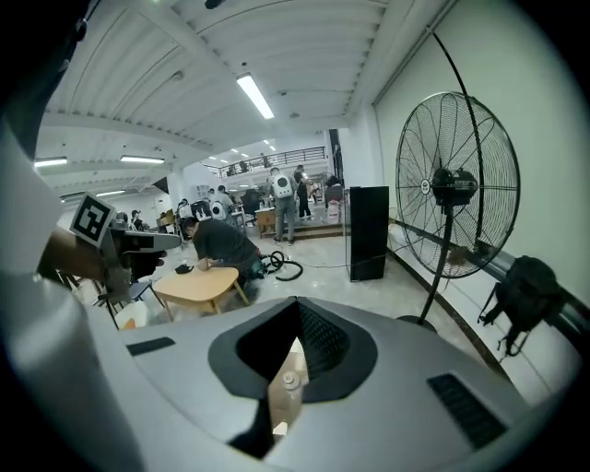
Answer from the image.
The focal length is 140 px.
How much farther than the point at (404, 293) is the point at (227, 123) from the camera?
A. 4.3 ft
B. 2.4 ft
A
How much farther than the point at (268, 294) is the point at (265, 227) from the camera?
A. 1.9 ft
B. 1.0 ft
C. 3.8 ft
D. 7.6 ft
D
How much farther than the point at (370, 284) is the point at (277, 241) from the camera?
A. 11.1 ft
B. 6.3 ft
B
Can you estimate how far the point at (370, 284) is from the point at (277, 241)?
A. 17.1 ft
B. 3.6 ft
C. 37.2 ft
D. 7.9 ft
D
